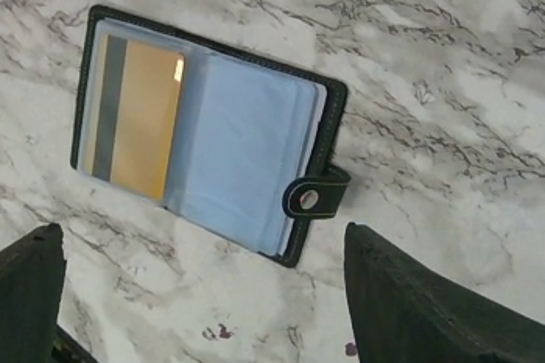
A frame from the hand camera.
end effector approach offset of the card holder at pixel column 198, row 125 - 5.7 inches
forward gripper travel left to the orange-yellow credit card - 6.6 inches
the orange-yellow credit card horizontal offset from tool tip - 1.7 inches left
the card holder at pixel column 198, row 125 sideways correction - 0.3 inches left
